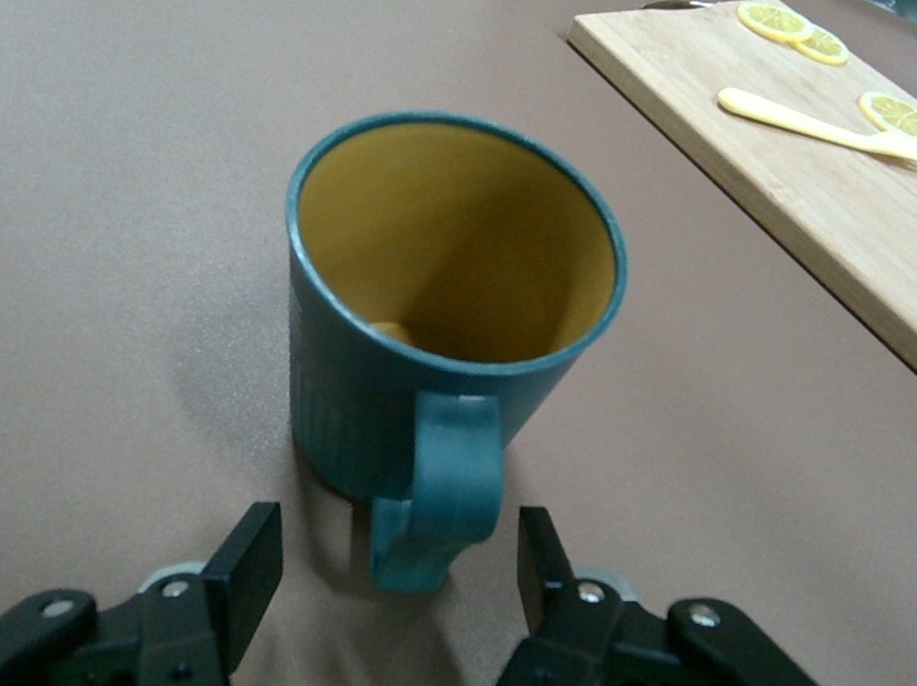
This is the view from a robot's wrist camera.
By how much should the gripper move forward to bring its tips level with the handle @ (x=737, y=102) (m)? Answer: Roughly 0.215m.
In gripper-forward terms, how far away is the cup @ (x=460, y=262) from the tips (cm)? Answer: Close to 4.4cm.
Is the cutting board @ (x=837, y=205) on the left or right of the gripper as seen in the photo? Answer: Right, no doubt.
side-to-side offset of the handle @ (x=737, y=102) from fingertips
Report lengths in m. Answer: Maybe 0.197m to the right.
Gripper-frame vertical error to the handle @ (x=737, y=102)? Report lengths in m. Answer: You'd move 0.185m up.
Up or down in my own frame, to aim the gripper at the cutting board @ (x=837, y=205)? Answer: Move up.
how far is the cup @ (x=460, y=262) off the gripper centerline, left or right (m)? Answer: My estimate is 0.018m to the right.
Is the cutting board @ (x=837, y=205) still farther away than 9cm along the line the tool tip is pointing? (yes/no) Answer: yes
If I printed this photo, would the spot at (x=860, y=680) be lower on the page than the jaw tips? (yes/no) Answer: Yes.
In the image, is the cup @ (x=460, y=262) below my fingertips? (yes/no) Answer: No.
